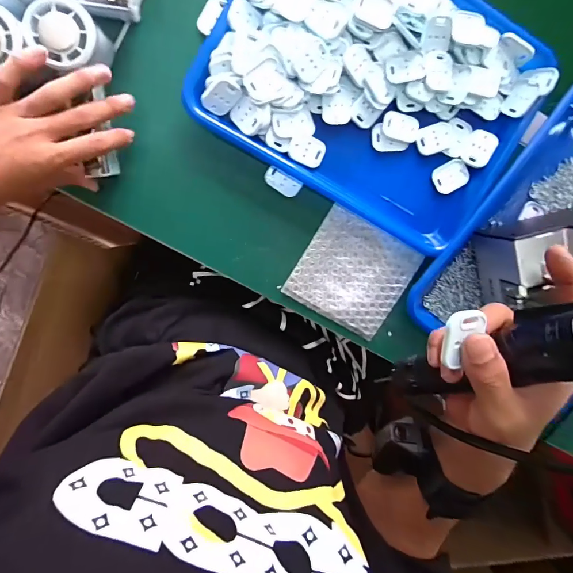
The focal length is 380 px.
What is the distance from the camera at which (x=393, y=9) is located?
342 mm

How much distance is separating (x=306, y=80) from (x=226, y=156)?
119 millimetres

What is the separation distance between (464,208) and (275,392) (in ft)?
0.96

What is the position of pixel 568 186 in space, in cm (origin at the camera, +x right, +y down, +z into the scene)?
(32.9, -11.8, 42.2)

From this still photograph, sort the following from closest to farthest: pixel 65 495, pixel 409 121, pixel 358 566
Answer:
pixel 65 495 → pixel 358 566 → pixel 409 121

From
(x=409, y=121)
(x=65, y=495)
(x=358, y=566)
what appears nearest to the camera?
(x=65, y=495)

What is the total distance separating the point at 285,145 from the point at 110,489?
0.32 metres

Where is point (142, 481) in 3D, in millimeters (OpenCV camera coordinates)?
(-93, 125, 267)

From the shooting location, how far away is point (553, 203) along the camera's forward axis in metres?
0.42

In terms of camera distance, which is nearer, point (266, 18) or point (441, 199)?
point (266, 18)

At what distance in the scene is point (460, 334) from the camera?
9.50 inches

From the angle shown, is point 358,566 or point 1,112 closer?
point 358,566

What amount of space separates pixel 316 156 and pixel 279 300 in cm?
16.9

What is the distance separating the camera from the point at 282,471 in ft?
1.04

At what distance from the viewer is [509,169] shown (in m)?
0.39

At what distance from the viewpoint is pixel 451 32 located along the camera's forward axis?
0.35 metres

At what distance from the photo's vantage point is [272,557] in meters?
0.26

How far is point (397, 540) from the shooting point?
382 mm

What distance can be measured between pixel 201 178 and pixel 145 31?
0.16 meters

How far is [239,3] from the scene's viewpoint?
0.34m

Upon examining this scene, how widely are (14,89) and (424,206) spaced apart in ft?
1.33

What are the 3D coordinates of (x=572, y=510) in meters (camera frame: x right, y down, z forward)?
(0.900, 0.694, 1.244)

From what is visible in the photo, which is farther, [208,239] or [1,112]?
[208,239]
